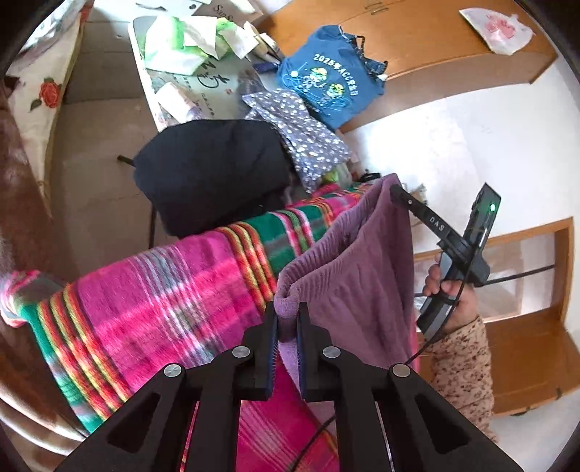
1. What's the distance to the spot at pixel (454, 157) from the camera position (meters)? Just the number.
1.024
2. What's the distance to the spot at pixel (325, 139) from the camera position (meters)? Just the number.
0.464
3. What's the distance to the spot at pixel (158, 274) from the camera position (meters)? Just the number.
0.117
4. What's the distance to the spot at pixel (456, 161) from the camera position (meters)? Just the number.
1.022
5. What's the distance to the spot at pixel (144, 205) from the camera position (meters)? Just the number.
0.704
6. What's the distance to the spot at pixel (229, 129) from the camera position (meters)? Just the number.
0.294
